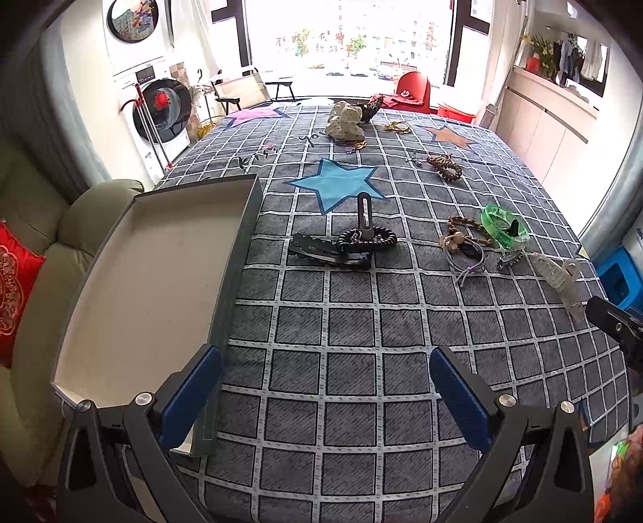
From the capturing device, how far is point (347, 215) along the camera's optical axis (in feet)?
0.914

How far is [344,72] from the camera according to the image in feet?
5.386

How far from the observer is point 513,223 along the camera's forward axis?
23.5 cm

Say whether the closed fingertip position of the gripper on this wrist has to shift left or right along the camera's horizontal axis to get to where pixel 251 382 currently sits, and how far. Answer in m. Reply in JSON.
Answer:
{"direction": "left", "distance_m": 0.056}

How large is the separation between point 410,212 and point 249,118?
498 mm

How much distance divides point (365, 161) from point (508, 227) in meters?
0.237

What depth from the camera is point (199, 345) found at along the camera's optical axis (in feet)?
0.613

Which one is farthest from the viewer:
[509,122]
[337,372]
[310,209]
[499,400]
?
[509,122]

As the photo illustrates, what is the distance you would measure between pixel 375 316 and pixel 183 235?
0.237m

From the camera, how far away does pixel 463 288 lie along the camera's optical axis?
218 millimetres

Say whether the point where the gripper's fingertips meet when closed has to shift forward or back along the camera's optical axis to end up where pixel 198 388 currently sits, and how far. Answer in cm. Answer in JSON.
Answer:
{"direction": "back", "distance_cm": 5.0}

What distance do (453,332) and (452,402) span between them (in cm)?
12.9

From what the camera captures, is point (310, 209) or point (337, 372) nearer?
point (337, 372)

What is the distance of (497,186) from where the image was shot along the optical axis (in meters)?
0.332

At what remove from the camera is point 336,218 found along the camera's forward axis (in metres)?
0.274

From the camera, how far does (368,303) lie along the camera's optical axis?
213mm

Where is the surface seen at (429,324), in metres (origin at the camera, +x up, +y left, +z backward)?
(-0.042, -0.091, -0.198)

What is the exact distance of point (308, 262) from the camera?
0.241 metres

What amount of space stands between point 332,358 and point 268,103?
190.6 centimetres

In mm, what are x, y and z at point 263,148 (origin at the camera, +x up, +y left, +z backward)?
(226, 109, -394)

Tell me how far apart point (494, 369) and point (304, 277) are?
195 mm

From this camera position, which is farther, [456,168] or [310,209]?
[456,168]

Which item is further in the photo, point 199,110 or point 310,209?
point 199,110

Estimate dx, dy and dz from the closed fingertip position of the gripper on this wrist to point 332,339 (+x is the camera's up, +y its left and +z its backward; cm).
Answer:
(-1.7, -0.7, -6.4)

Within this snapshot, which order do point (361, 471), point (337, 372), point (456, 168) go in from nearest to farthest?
point (361, 471)
point (337, 372)
point (456, 168)

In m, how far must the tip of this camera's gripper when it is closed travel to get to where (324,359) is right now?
0.062

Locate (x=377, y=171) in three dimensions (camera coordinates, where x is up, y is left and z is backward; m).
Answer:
(0.151, -0.078, -0.335)
